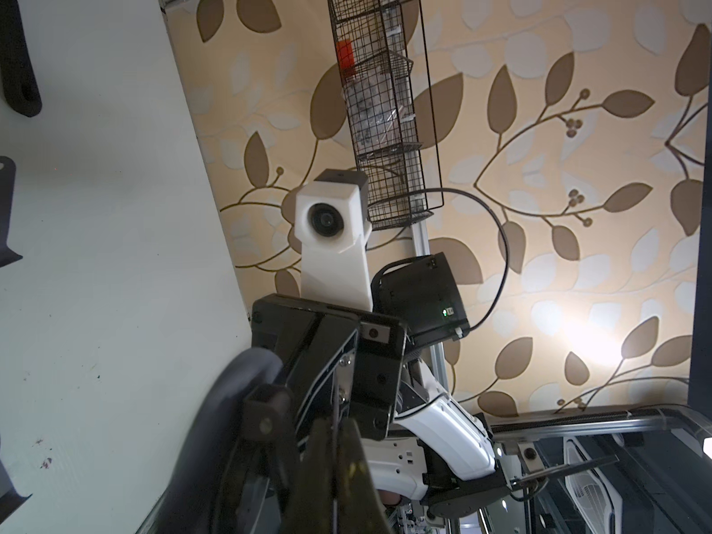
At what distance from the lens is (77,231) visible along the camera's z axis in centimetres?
31.0

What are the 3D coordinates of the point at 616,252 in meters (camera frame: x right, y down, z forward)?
(0.532, -0.027, 0.652)

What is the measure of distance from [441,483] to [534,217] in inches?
19.98

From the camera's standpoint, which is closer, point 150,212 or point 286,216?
point 150,212

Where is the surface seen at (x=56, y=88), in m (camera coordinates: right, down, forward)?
(-0.338, -0.188, 0.310)

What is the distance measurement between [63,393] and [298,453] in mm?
321

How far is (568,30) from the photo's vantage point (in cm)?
56.6

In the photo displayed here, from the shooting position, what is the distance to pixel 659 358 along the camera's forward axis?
2.301 ft

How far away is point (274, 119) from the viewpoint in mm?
640

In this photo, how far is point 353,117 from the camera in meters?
0.48

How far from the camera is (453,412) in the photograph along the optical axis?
0.36 meters

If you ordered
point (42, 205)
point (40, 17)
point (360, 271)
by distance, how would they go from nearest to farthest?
point (360, 271)
point (42, 205)
point (40, 17)

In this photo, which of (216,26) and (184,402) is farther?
(216,26)

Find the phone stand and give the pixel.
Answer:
[200, 443]

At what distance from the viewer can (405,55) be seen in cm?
56.0

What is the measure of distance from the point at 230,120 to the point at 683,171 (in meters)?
0.91

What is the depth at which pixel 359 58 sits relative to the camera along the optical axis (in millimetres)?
481

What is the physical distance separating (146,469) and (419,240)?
568 millimetres
